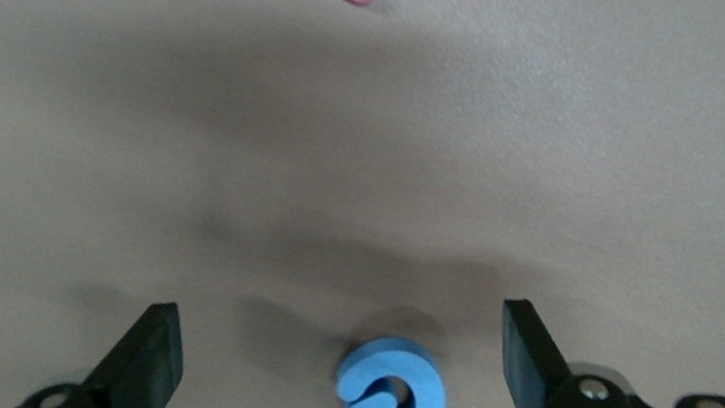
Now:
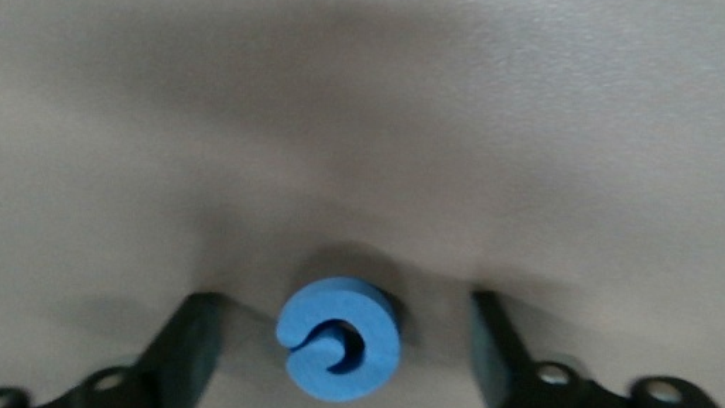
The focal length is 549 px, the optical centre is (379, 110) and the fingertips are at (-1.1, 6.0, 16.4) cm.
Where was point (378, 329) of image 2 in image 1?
[426, 383]
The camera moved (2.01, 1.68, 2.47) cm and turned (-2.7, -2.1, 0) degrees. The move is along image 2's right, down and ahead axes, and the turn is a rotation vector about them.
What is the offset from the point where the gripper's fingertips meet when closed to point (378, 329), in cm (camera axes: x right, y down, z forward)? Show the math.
Match in image 1: (426, 383)
Lens distortion: small
Without the rotation = (426, 383) rotated by (2.7, 2.1, 0) degrees = (445, 352)
Parallax in x = 445 − 378 = 67 px
Pixels from centre = 445 − 379 = 66 px
Depth = (focal length × move right − pixels from centre × move ahead) / parallax = (549 × 2.01 − 66 × 2.47) / 67 = (1103.49 − 163.02) / 67 = 940.47 / 67 = 14.0 cm
Right of the camera = (x − centre x) × depth / focal length = (378 − 379) × 14.0 / 549 = 0.0 cm
Down from the camera = (y − centre y) × depth / focal length = (329 − 110) × 14.0 / 549 = 5.6 cm
From the fingertips = (right, down, depth) − fingertips = (0.0, 5.6, 14.0) − (-1.1, 6.0, 16.4) = (1.1, -0.4, -2.4) cm
Between the fingers? yes
